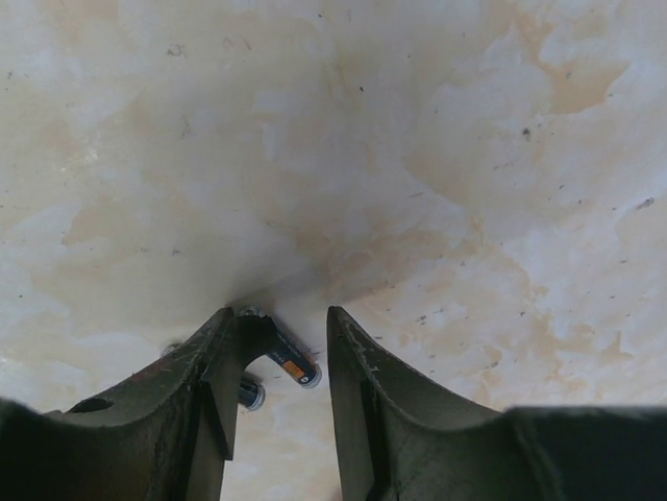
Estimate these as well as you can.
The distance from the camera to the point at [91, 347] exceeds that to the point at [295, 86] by 3.4 centimetres.
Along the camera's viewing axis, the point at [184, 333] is 14.8 centimetres out.
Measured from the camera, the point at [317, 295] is 15.1 centimetres away.
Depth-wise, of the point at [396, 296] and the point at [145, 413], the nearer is the point at [145, 413].
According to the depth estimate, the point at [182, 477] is 7.1 centimetres from the camera.
